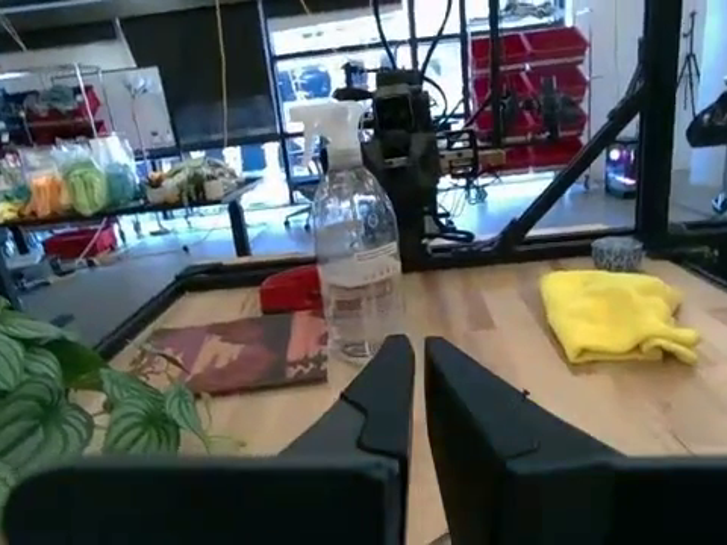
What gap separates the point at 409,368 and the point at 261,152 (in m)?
4.795

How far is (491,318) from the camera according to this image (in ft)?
1.877

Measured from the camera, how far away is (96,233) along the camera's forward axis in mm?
4982

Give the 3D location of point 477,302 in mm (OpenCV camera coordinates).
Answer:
(146, 38, 622)

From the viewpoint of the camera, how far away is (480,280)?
69.1cm

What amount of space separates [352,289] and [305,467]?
433 millimetres

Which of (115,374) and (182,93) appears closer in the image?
(115,374)

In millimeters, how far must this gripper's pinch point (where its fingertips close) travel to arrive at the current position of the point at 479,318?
485

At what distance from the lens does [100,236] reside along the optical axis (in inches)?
198.41

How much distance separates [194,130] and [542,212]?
440.9 centimetres

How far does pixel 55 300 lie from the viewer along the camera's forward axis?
3.866 m

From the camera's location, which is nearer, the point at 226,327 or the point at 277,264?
the point at 226,327

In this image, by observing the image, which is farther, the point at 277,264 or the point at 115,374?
the point at 277,264

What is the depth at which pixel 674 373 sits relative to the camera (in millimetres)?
419

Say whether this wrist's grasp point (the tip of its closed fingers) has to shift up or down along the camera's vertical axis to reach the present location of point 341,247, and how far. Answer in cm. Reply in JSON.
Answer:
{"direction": "up", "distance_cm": 4.3}

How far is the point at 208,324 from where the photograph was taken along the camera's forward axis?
638mm

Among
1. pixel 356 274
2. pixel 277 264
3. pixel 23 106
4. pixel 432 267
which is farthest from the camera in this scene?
pixel 23 106

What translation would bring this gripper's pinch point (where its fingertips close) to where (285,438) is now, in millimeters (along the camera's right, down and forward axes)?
(-78, 118, 298)

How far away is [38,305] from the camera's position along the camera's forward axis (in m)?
3.797

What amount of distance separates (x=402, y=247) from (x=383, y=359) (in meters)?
0.674

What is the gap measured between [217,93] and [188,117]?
13.68 inches

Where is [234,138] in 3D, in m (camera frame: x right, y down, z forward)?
(-1.197, -1.241, 4.578)

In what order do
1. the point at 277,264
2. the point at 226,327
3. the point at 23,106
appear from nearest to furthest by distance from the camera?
the point at 226,327, the point at 277,264, the point at 23,106

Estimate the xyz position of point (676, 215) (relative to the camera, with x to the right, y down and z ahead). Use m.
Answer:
(0.490, -0.089, 0.750)

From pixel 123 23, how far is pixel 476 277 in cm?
476.5

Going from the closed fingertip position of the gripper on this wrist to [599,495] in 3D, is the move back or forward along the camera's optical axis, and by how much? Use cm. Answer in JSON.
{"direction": "back", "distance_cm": 7.1}

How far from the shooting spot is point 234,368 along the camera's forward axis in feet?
1.709
